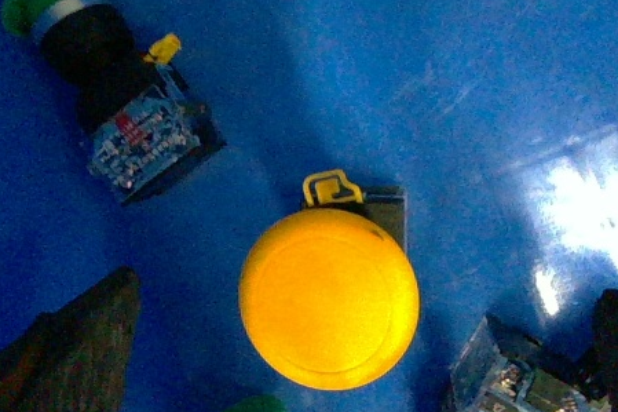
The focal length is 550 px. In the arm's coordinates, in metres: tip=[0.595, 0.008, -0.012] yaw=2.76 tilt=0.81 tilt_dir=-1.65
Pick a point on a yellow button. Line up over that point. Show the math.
Yellow button: pixel (329, 298)
Spot straight below the gripper: (366, 288)
Offset right in the image ~ -0.008 m
Offset up in the image ~ -0.002 m
Image right, in the arm's axes = (cos(yaw), sin(yaw)) = (cos(2.76), sin(2.76)) = (-0.928, 0.372)
Image up, in the arm's axes = (-sin(yaw), cos(yaw)) = (-0.372, -0.928)
Move = offset right * image right + offset up * image up = -0.008 * (-0.928, 0.372) + (-0.002) * (-0.372, -0.928) = (0.008, -0.001) m
New position = tip + move = (0.595, 0.008) + (0.008, -0.001) = (0.603, 0.007) m
Length of the move = sqrt(0.008**2 + (-0.001)**2) = 0.008 m
Lined up before moving (within 0.02 m)? 0.008 < 0.02, so yes
